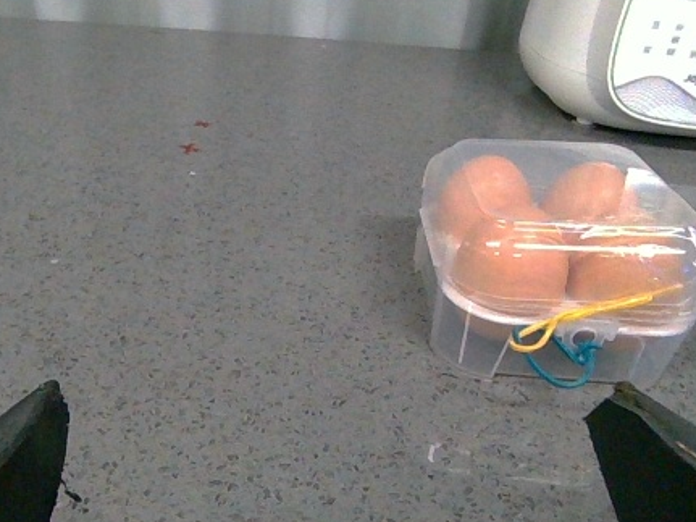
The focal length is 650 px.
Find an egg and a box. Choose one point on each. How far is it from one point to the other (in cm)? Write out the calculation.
Egg: pixel (486, 188), depth ≈ 27.8 cm
Box: pixel (561, 236), depth ≈ 24.1 cm
Offset across the image ≈ 2.8 cm
Depth offset = 27.8 - 24.1 = 3.7 cm
Total distance = sqrt(offset across the image^2 + depth offset^2) = sqrt(2.8^2 + 3.7^2) = 4.6 cm
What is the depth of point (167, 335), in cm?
27.2
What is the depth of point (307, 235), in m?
0.350
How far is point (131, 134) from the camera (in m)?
0.461
